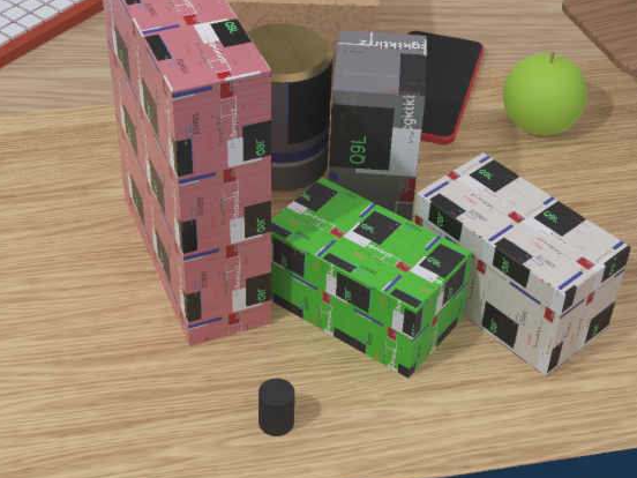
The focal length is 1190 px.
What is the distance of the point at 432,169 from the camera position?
0.948m

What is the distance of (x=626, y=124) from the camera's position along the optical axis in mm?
998

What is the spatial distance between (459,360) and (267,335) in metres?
0.132

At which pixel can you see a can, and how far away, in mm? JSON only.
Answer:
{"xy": [297, 102], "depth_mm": 861}

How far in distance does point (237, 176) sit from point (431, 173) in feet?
0.867

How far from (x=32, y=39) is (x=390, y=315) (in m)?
0.468

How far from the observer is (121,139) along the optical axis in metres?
0.855

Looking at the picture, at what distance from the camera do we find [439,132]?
38.17 inches

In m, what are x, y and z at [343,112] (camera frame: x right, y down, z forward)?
(0.017, -0.086, 0.817)

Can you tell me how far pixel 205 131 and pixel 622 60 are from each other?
1.286 feet

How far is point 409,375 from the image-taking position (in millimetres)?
786

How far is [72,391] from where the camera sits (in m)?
0.771

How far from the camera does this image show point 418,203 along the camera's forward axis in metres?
0.810

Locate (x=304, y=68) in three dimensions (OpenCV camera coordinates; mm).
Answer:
(-10, -122, 853)

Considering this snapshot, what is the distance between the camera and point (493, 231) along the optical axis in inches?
30.66

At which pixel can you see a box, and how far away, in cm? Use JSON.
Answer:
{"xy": [367, 275], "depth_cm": 76.3}

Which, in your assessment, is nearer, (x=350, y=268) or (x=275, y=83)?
(x=350, y=268)
